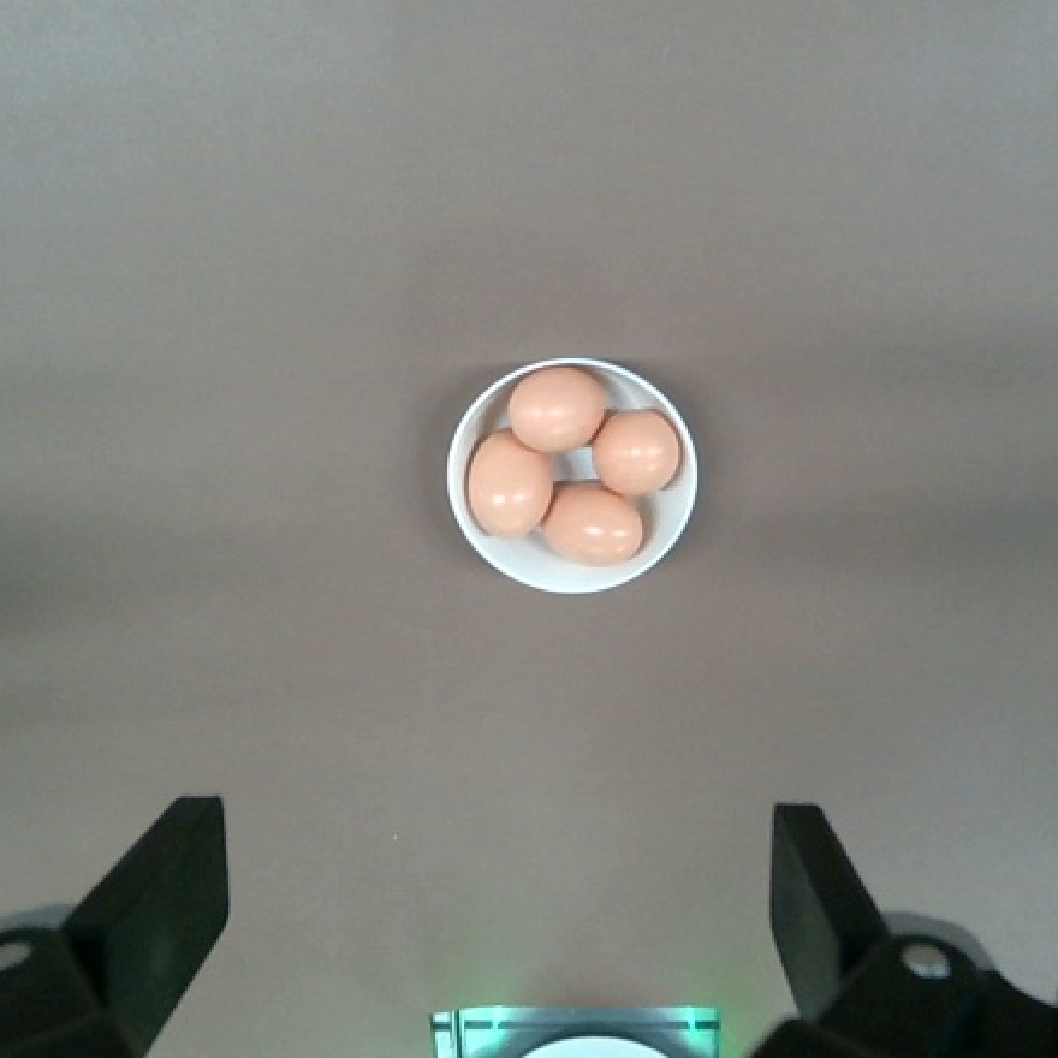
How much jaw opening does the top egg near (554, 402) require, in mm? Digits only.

45

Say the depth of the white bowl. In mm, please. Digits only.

469

